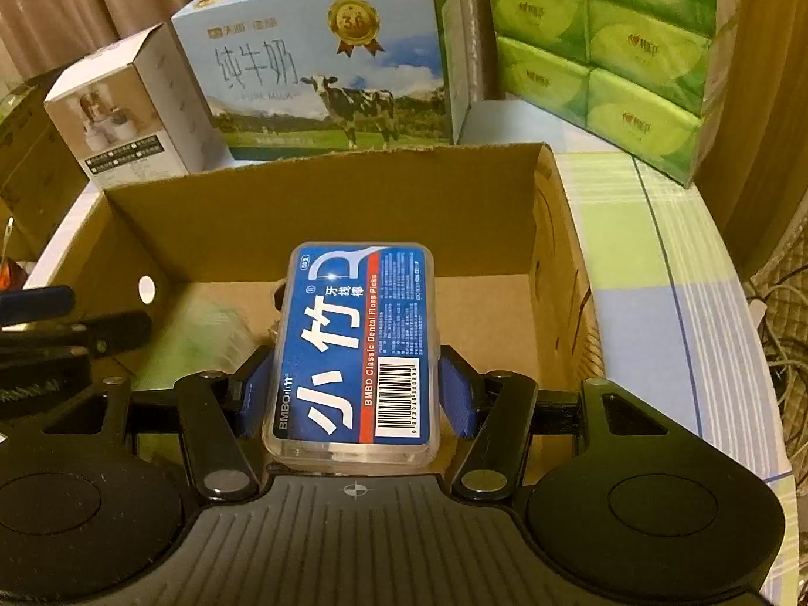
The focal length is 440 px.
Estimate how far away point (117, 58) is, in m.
0.39
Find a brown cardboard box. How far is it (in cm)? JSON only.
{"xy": [491, 212], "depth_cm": 28.1}
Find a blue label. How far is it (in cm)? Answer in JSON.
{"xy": [354, 363], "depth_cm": 12.2}
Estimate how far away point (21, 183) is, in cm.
92.2
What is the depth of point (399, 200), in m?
0.28
